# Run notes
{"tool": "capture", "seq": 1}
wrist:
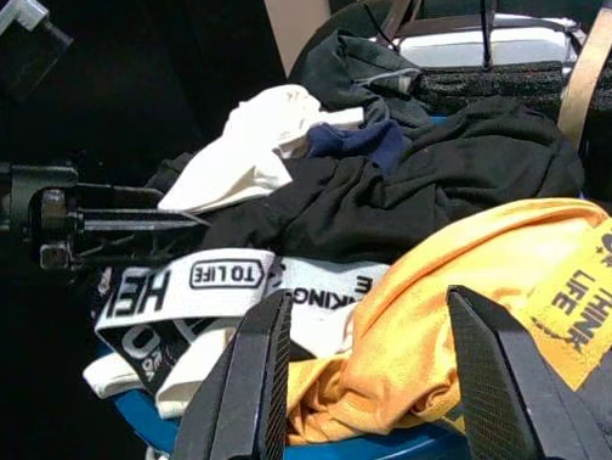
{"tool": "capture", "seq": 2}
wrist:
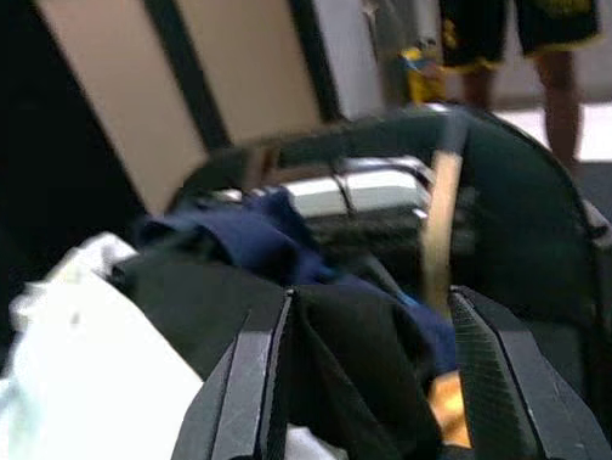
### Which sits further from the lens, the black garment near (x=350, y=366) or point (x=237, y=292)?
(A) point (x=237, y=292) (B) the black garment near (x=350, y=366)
A

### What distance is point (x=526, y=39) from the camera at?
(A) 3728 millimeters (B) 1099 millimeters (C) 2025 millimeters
B

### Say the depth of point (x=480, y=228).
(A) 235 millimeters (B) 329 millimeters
B

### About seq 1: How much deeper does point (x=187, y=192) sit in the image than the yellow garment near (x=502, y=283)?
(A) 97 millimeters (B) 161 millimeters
A

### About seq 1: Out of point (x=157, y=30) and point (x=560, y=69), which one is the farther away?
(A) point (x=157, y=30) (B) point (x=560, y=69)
A

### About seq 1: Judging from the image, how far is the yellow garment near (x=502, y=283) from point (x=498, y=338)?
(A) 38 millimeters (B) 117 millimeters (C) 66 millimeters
B

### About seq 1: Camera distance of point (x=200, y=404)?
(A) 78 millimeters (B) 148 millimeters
A

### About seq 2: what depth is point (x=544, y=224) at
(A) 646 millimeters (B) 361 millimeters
B

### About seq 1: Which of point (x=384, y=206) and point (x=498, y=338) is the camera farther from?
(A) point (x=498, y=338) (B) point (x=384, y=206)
B

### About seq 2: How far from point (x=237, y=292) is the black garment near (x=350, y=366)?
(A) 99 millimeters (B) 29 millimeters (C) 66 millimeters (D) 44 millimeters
D

